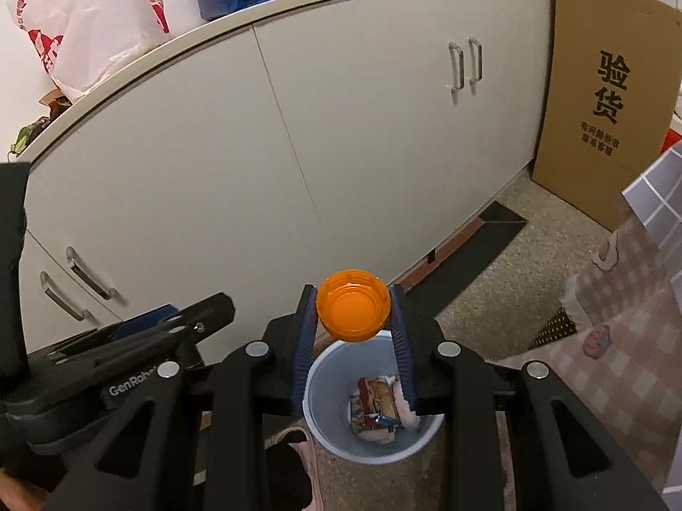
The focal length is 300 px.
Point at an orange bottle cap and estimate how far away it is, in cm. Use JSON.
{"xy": [353, 311], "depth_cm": 10.9}
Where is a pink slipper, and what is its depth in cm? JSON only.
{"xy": [311, 467], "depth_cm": 52.3}
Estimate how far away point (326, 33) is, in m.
0.336
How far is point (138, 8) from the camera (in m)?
0.278
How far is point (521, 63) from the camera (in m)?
0.640
